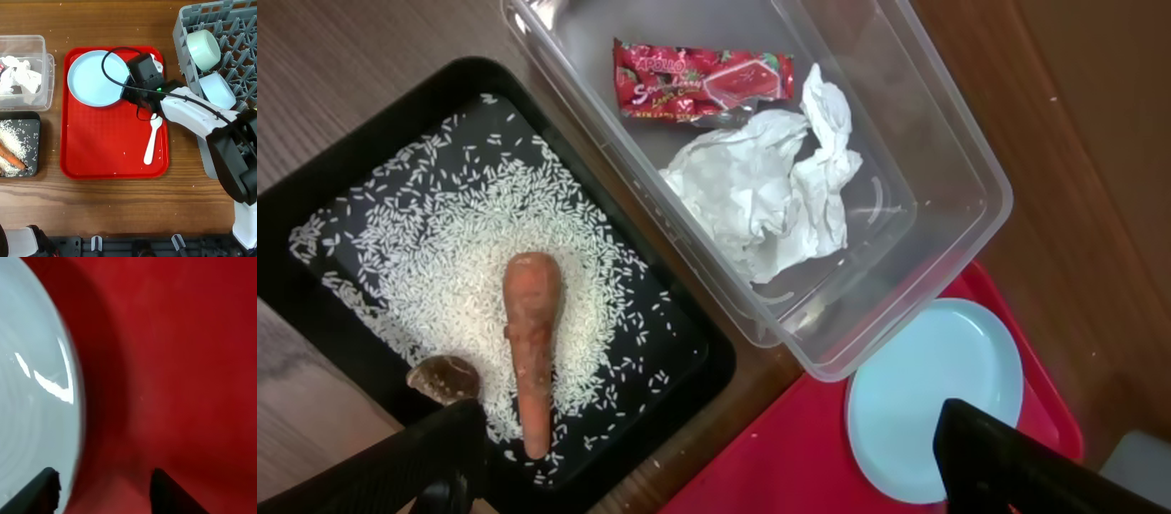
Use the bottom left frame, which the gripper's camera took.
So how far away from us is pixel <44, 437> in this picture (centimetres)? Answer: 12.6 cm
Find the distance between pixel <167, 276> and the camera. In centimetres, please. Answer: 10.3 cm
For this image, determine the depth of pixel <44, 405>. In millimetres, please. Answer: 125 mm
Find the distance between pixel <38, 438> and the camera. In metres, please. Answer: 0.128 m
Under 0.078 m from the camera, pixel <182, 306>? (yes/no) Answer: no
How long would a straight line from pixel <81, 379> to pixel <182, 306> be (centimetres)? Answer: 5.5 cm
